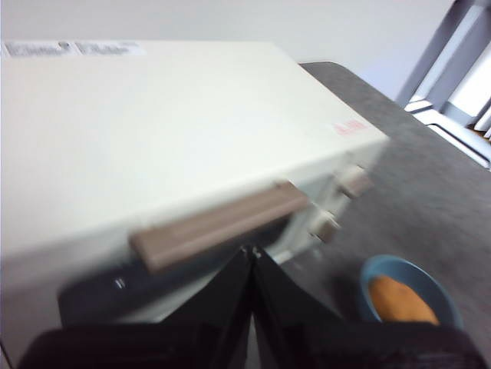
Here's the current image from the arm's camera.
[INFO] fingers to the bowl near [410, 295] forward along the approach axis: 9 inches
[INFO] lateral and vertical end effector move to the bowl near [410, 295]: 7 inches to the right, 8 inches down
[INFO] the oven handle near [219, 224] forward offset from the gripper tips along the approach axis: 4 inches
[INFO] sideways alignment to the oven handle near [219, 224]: 1 inch to the left
